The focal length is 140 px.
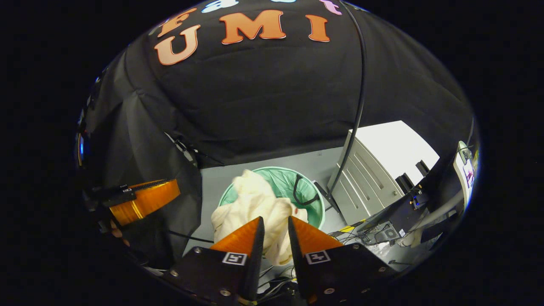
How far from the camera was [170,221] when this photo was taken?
24.35 inches

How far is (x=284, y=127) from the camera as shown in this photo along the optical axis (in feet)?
2.973

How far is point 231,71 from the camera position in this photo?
1.923 feet

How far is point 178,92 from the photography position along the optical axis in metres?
0.601

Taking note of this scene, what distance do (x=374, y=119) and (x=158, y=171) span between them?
1783mm

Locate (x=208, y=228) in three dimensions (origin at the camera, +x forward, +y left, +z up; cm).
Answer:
(81.3, 48.6, -62.2)

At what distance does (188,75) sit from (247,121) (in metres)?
0.528

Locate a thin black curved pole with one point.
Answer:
(359, 106)

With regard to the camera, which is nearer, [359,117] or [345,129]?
[359,117]

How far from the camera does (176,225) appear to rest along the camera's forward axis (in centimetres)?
65.5

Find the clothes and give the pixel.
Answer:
(255, 208)

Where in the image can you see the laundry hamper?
[293,180]

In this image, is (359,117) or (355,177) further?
(355,177)

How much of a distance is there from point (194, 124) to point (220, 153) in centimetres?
33.9

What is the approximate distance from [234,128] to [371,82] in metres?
1.132

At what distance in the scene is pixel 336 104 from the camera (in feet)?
2.659

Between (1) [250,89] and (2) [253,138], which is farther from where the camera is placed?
(2) [253,138]

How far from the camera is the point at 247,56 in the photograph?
1.754 ft

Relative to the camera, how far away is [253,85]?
668 millimetres

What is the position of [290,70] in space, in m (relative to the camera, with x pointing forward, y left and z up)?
(0.626, -0.098, 0.551)

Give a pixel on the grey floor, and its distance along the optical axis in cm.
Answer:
(314, 163), 99.7 cm
